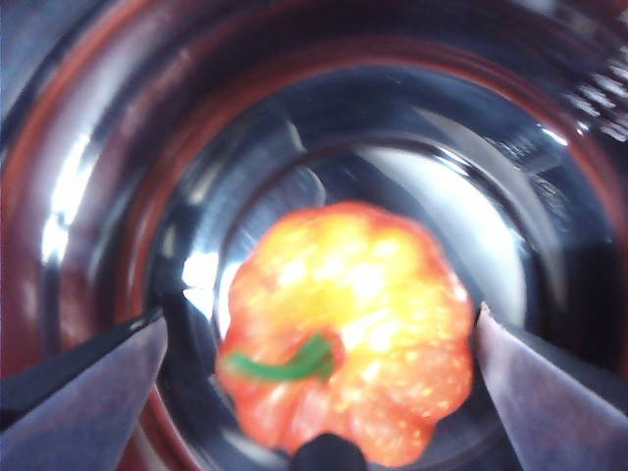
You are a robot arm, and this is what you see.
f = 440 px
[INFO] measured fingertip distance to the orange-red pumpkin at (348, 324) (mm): 24
